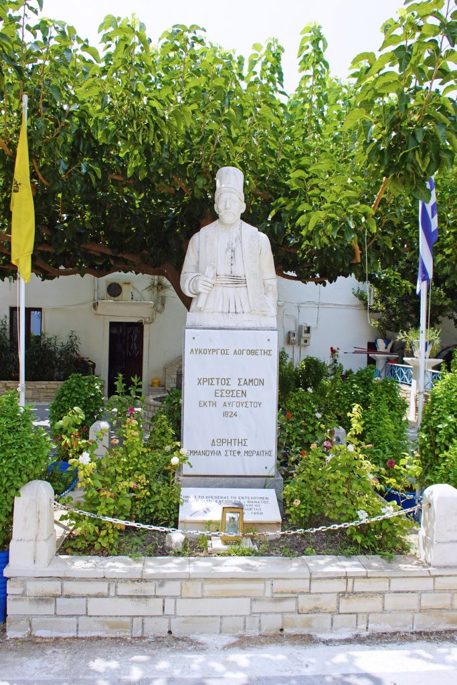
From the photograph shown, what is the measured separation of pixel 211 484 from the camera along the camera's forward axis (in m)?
4.49

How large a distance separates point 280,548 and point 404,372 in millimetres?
10007

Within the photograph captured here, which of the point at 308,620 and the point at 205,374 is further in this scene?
the point at 205,374

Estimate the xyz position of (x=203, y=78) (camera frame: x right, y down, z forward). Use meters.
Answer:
(-0.24, -2.53, 5.07)

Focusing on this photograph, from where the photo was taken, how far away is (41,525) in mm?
3314

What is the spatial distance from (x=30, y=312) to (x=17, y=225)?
8993 millimetres

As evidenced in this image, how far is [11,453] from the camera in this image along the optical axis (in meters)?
3.39

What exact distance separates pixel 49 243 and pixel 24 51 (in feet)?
10.6

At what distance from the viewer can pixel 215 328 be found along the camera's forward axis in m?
4.61

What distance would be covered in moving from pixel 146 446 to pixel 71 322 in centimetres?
965

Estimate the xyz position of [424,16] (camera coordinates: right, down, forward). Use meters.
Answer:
(1.39, -2.30, 3.73)

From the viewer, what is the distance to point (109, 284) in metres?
13.4

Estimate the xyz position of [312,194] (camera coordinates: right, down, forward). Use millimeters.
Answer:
(929, -1633, 5816)

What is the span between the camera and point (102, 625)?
3.22m

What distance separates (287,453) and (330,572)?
206 centimetres

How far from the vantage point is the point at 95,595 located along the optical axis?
3.23 metres

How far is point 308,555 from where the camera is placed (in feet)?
11.8

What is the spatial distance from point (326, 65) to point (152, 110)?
2.68 meters

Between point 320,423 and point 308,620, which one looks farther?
point 320,423

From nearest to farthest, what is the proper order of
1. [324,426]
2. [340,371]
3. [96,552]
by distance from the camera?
[96,552]
[324,426]
[340,371]

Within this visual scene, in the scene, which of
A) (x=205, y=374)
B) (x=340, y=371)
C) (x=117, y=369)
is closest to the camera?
(x=205, y=374)

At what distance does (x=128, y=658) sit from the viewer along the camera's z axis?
2.99 meters
